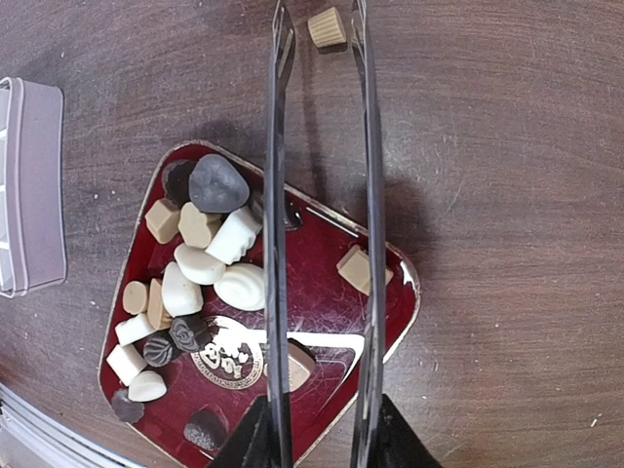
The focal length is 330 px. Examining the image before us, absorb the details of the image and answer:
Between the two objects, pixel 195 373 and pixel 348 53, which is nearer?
pixel 348 53

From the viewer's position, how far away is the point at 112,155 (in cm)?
20.9

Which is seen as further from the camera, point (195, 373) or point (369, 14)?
point (195, 373)

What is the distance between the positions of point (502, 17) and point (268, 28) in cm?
14.2

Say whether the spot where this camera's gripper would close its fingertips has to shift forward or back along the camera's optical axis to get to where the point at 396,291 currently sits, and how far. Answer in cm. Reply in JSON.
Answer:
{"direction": "forward", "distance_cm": 8.1}

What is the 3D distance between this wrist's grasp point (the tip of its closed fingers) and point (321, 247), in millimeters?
100

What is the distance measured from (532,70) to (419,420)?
0.742ft

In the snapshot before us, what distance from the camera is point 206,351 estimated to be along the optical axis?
0.678 ft

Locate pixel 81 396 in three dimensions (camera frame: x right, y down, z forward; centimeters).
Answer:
(-24.9, 17.4, 25.8)

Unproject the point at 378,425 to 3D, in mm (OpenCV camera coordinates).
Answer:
(16, 50, 74)

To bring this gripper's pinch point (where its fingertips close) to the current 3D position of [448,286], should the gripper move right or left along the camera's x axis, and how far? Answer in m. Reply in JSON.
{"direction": "right", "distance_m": 0.071}

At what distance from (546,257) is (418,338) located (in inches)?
3.49

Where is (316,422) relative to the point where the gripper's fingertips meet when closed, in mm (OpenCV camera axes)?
(-2, 70, 100)

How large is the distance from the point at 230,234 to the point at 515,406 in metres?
0.208

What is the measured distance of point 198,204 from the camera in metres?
0.172

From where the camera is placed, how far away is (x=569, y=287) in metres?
0.156

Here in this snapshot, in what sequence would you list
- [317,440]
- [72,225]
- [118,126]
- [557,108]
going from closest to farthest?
[557,108]
[317,440]
[118,126]
[72,225]

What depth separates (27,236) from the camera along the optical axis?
0.193m

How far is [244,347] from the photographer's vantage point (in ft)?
0.655

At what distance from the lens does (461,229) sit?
16.7 cm

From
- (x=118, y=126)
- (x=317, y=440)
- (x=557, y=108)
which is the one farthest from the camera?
(x=118, y=126)

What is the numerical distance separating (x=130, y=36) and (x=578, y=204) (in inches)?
12.89

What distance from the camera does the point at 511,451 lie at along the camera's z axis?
173 mm

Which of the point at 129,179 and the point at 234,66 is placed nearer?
the point at 234,66

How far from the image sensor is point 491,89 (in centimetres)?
15.4

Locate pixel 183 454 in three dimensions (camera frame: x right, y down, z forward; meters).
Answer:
(-0.110, 0.185, 0.216)

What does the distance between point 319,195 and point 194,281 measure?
0.277 feet
